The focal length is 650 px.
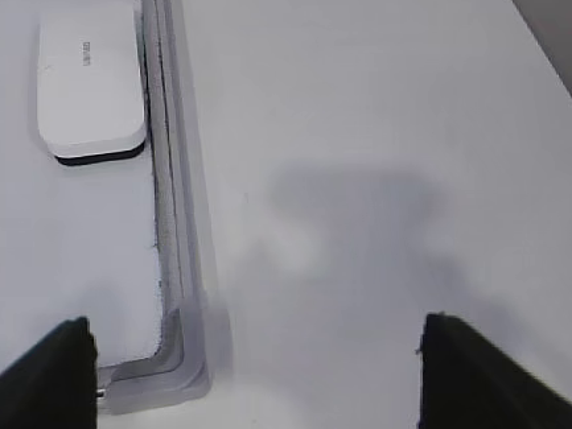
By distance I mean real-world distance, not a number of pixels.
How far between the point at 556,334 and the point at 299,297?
13.3 centimetres

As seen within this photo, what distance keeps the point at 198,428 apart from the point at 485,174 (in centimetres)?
22.8

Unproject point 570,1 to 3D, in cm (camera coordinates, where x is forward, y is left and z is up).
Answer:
(57.2, -24.3, 18.2)

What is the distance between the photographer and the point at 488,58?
0.468 metres

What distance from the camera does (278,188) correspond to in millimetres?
391

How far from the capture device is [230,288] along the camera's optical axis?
349 mm

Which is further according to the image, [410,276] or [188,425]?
[410,276]

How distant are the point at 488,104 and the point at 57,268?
29.3 centimetres

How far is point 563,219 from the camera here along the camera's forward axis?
385 millimetres

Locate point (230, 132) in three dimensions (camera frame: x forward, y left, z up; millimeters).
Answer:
(417, 36, 53)

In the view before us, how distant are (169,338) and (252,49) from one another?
0.236 metres

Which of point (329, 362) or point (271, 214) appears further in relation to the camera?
point (271, 214)

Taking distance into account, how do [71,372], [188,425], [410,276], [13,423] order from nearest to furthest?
[13,423]
[71,372]
[188,425]
[410,276]

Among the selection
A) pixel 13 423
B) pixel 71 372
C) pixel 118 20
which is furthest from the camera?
pixel 118 20

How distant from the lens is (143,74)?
425 millimetres

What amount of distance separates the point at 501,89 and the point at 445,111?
0.046m

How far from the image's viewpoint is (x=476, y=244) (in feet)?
1.220

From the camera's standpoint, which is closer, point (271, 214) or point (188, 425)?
point (188, 425)

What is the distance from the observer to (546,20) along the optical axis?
0.603 meters

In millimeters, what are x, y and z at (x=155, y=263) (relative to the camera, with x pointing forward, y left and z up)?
(351, 72, -27)

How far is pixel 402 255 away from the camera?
366mm

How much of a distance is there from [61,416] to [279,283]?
0.255m

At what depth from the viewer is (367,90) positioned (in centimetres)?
44.5
